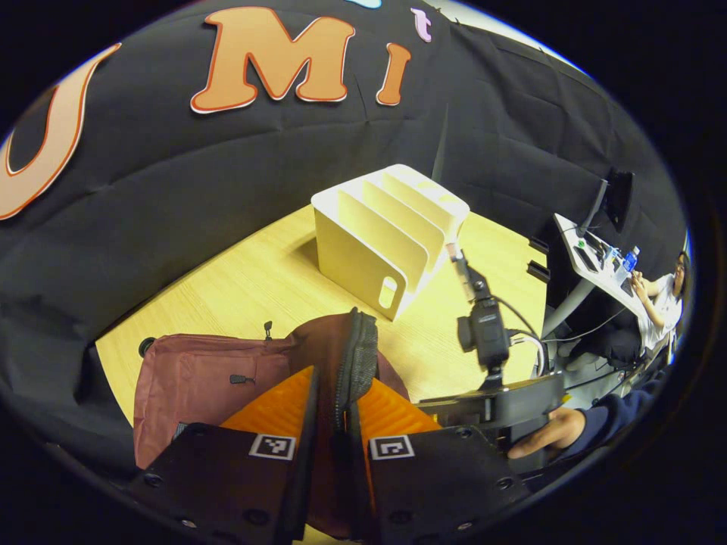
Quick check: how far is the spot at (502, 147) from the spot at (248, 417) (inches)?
Approx. 48.3in.
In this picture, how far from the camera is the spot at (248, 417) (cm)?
Approx. 7.5cm.
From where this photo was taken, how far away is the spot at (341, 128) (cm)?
Approx. 51.8cm.
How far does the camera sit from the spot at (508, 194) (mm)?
Approx. 1008mm.
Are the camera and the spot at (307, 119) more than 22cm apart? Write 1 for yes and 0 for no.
1
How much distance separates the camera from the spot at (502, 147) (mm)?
Approx. 812mm.
